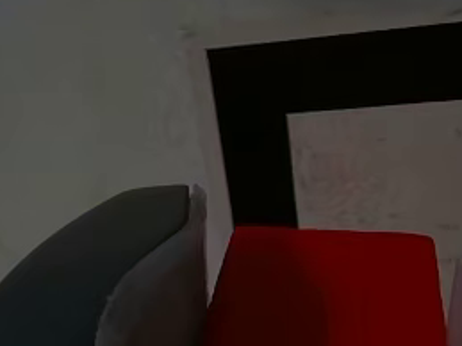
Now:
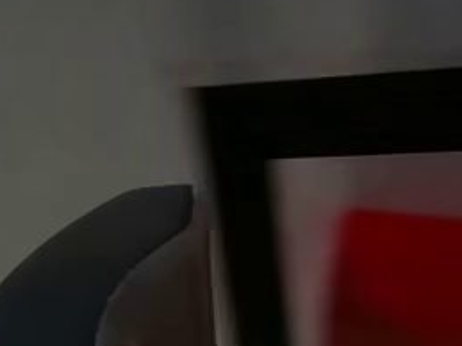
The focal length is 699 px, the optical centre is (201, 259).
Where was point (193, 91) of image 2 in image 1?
[202, 54]
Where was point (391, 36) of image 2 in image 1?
out of view
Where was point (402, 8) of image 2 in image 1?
out of view
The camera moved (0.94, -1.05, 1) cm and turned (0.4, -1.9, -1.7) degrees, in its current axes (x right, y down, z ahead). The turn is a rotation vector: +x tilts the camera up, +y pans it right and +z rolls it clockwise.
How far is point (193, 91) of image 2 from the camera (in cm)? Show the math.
Match in image 1: (202, 54)
Lens distortion: small
With the camera's turn undone = (202, 54) rotated by (-0.4, 1.9, 1.7) degrees = (231, 60)
Disparity in x = 231 − 193 = 38 px
Pixels from centre = 231 − 201 = 30 px
Depth = (focal length × move right − pixels from centre × move ahead) / disparity = (699 × 0.94 − 30 × 1) / 38 = (657.06 − 30) / 38 = 627.06 / 38 = 16.5 cm
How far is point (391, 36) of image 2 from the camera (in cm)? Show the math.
Match in image 1: out of view, so can't triangulate
Depth by eye ≈ 14.5 cm
